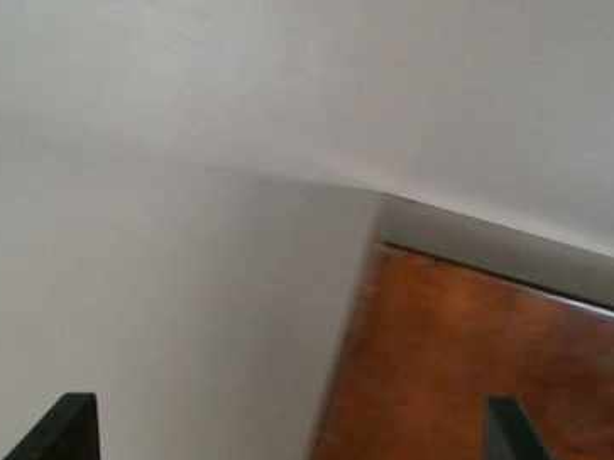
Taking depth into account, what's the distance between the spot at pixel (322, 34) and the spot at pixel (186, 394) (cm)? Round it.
34
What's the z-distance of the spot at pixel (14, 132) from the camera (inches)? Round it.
23
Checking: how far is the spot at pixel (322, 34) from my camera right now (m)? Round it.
0.54
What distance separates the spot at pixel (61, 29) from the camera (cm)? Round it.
57
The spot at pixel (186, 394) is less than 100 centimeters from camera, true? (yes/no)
yes
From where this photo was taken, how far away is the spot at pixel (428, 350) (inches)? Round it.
14
